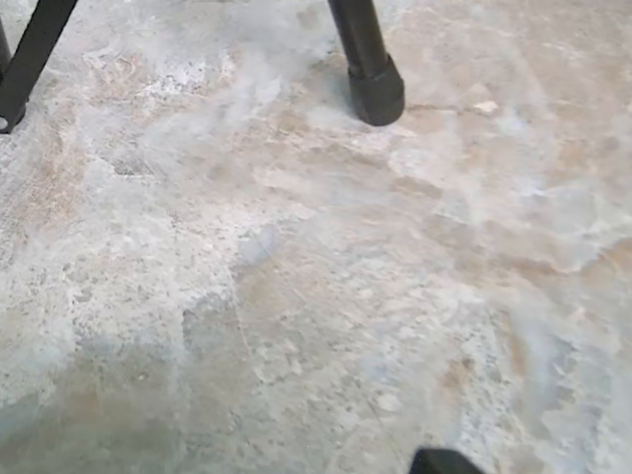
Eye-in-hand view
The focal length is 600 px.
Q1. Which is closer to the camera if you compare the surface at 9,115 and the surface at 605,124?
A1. The surface at 9,115.

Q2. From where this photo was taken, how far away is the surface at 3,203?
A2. About 0.194 m.

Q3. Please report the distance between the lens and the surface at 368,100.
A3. About 0.233 m.

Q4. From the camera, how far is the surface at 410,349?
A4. About 0.198 m.

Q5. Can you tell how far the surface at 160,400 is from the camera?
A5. About 0.174 m.

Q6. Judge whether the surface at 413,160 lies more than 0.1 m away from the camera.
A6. Yes.

